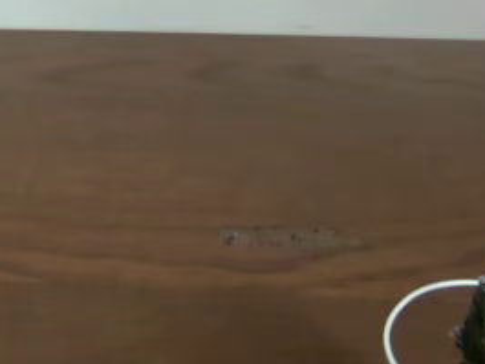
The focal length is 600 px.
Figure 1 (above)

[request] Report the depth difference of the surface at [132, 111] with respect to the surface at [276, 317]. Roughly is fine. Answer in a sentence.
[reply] The offset in depth of the surface at [132, 111] relative to the surface at [276, 317] is 6 in.
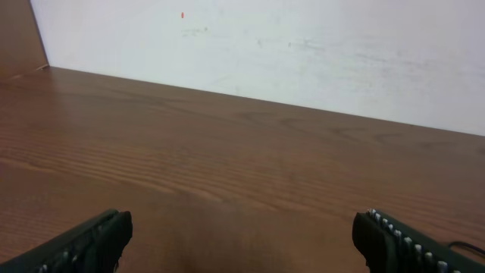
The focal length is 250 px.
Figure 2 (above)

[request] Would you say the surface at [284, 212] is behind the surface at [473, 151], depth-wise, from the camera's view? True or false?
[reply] false
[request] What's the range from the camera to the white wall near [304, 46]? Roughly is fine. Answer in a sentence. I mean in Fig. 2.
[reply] The estimated depth of the white wall near [304, 46] from the camera is 21 in.
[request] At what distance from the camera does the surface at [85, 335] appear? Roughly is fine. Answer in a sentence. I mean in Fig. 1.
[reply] From the lens, the surface at [85, 335] is about 12 in away.
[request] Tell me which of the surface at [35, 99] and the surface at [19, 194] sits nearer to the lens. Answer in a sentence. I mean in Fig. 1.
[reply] Between the surface at [19, 194] and the surface at [35, 99], the nearer to the camera turns out to be the surface at [19, 194].
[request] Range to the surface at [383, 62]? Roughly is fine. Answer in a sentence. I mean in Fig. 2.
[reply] Measured from the camera, the surface at [383, 62] is 22 in away.
